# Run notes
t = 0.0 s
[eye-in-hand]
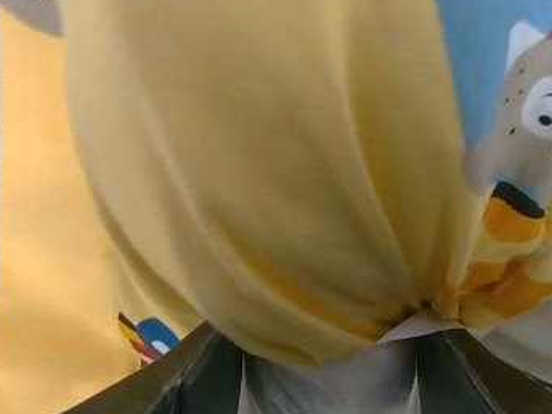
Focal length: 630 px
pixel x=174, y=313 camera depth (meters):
0.150
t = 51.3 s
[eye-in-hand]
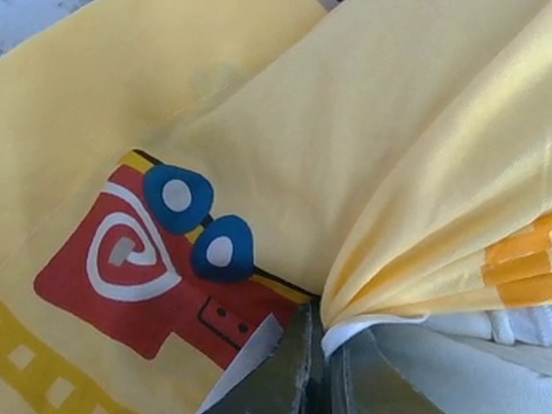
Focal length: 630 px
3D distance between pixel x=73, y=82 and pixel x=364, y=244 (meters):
0.091
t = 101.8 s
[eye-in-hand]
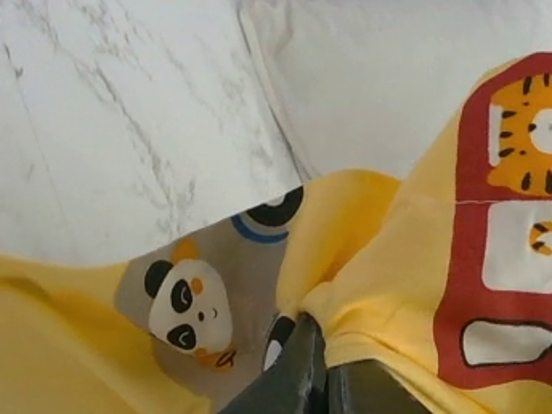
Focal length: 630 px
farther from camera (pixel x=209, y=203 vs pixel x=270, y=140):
pixel x=270, y=140
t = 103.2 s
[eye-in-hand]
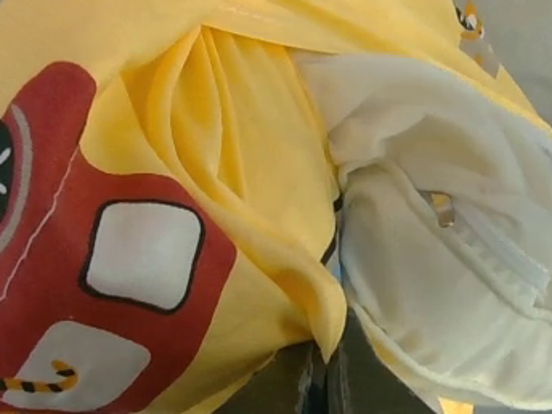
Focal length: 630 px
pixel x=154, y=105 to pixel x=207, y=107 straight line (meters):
0.012
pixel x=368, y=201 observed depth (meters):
0.164
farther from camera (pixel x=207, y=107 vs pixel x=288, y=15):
pixel x=288, y=15
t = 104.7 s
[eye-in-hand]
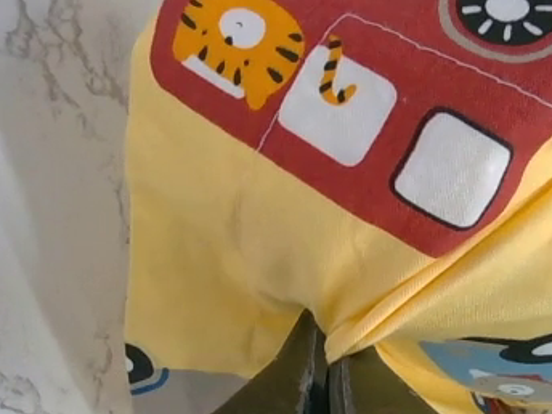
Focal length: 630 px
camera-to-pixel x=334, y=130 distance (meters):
0.125
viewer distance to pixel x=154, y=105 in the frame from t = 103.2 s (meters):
0.126
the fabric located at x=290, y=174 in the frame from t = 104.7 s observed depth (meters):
0.130
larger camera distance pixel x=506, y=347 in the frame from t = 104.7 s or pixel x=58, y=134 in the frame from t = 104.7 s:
pixel x=58, y=134 in the frame from t = 104.7 s
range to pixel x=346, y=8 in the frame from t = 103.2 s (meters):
0.182
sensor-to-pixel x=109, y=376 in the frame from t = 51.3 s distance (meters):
0.153
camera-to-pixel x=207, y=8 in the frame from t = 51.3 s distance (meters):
0.174
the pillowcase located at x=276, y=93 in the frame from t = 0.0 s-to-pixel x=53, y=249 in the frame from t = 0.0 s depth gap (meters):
0.059
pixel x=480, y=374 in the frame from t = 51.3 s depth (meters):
0.123
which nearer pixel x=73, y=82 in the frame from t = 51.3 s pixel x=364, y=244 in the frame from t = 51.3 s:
pixel x=364, y=244 in the frame from t = 51.3 s
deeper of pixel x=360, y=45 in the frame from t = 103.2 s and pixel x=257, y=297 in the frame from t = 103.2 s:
pixel x=360, y=45 in the frame from t = 103.2 s
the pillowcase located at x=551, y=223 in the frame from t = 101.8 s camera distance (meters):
0.121
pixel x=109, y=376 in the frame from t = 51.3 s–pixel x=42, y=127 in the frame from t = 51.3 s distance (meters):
0.064
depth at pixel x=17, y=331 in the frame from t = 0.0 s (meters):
0.179
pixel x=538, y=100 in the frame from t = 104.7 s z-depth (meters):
0.112
